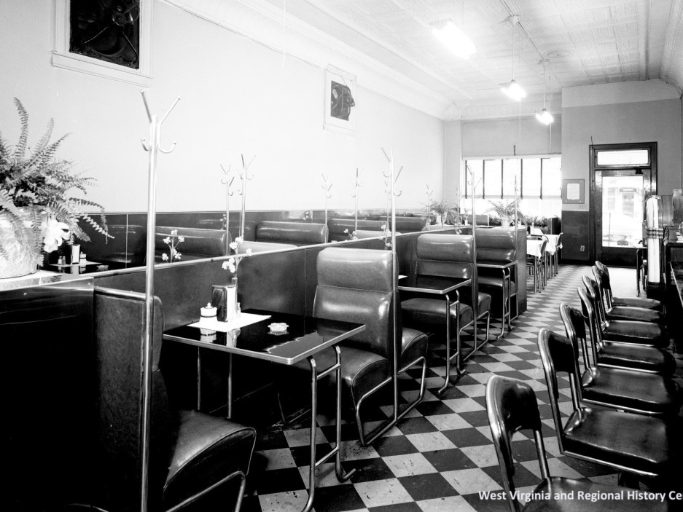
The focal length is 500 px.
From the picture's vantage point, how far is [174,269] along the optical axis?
2650 mm

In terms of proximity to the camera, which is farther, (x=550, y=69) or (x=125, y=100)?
(x=550, y=69)

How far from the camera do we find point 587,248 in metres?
11.7

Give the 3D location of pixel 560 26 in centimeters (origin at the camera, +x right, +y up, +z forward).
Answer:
(344, 361, 793)

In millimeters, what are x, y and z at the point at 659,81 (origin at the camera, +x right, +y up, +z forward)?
(6852, 3756, 10860)

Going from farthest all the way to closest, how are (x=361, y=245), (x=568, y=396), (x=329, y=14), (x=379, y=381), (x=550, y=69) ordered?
1. (x=550, y=69)
2. (x=329, y=14)
3. (x=361, y=245)
4. (x=568, y=396)
5. (x=379, y=381)

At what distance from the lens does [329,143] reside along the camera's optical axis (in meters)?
8.88

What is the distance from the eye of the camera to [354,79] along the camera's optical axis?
9.39 m

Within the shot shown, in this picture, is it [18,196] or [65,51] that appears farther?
[65,51]

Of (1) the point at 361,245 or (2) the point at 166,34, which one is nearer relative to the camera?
(1) the point at 361,245

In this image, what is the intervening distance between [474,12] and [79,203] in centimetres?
691

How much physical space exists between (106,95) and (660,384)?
551cm

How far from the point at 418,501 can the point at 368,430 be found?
79 cm

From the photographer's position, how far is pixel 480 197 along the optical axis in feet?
45.2

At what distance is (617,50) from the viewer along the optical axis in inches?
356

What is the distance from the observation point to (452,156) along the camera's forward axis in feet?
45.2

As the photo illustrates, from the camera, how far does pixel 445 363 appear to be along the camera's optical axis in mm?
4623

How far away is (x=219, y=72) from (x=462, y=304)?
444 cm

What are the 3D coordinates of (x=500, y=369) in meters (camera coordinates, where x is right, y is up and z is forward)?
(1.41, -1.01, 4.46)

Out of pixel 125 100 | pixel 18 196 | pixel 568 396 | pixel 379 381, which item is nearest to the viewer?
pixel 18 196

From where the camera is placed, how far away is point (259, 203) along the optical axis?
737cm

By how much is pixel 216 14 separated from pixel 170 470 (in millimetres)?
6093

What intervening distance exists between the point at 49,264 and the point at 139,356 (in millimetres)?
2953
